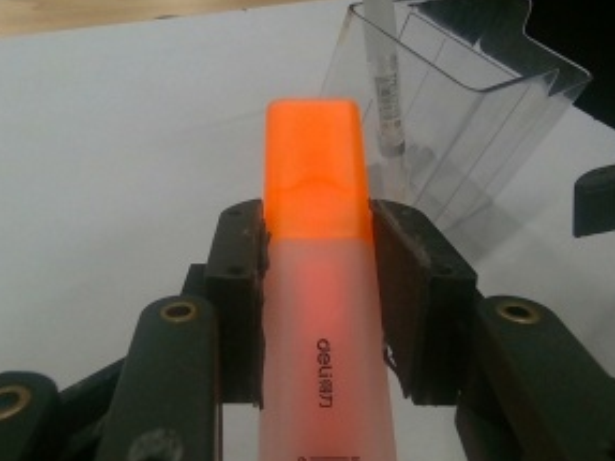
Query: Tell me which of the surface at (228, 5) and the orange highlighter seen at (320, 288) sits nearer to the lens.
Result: orange highlighter seen at (320, 288)
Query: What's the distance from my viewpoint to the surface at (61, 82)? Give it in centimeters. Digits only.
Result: 26.2
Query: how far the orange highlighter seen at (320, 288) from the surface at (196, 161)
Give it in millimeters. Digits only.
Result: 180
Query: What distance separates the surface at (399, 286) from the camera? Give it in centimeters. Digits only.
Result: 8.3
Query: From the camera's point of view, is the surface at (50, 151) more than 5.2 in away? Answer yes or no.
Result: yes
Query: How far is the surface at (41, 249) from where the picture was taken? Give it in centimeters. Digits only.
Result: 18.3
